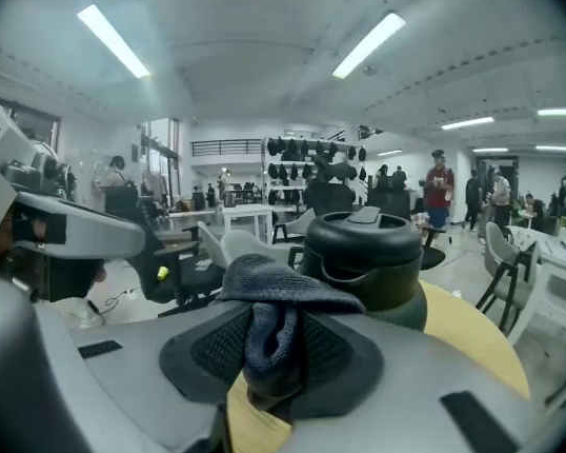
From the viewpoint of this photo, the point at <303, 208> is 280.1 centimetres away.
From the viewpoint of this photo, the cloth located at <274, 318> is 8.6 centimetres away.
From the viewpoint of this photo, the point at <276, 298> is 8.7 centimetres away.
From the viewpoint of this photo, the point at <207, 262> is 109.6 centimetres away.
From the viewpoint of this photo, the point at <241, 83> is 221.7 centimetres away.
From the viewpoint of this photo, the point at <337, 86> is 237.2 centimetres away.
